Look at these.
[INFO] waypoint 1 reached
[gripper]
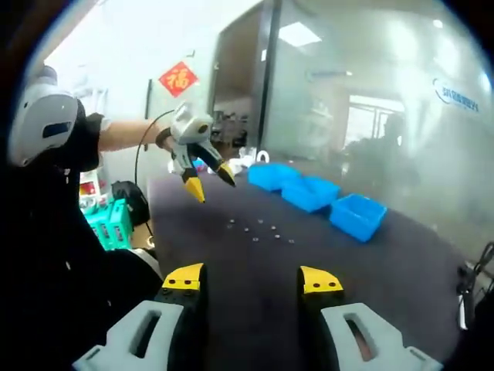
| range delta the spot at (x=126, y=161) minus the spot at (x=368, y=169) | 80.6 centimetres. |
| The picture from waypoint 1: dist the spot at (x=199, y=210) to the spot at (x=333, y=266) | 30.0 centimetres. |
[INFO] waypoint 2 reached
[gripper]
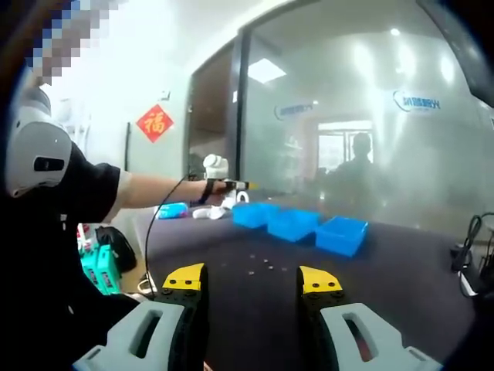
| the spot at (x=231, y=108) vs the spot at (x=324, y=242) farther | The spot at (x=231, y=108). |
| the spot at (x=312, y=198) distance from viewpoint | 75.4 centimetres. |
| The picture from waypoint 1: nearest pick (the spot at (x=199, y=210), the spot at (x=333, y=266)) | The spot at (x=333, y=266). |
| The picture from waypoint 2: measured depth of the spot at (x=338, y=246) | 34.3 centimetres. |
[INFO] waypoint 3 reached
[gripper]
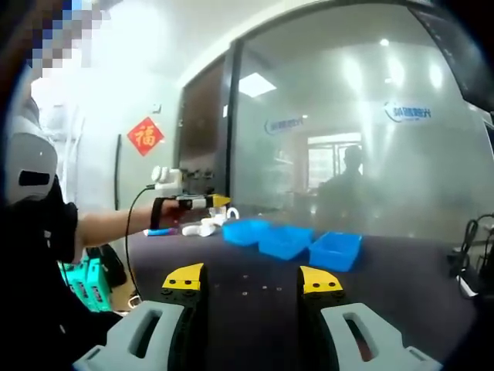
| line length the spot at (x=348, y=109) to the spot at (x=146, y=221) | 82.8 centimetres. |
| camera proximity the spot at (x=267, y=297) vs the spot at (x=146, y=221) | The spot at (x=267, y=297). |
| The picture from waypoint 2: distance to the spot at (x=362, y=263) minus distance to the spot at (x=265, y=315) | 10.2 centimetres. |
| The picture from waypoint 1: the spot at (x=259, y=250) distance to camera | 26.1 centimetres. |
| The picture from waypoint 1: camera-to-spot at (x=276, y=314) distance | 15.0 centimetres. |
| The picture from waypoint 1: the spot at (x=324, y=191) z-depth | 50.2 centimetres. |
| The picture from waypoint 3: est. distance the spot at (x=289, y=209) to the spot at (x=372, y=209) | 40.1 centimetres. |
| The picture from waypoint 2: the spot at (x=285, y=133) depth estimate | 81.9 centimetres. |
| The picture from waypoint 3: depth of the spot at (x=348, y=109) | 57.7 centimetres. |
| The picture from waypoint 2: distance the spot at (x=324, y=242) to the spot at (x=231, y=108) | 102.5 centimetres. |
